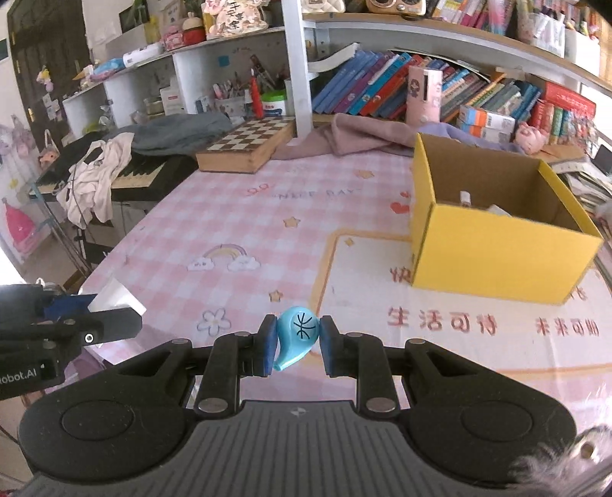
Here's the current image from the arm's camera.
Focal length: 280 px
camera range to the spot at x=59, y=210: 0.844 m.
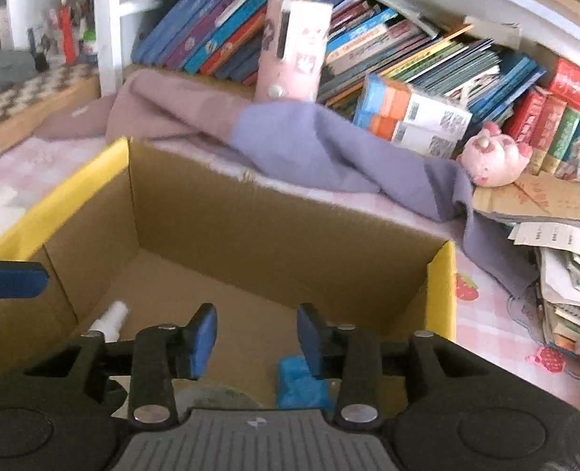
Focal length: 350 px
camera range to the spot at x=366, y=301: 0.257 m.
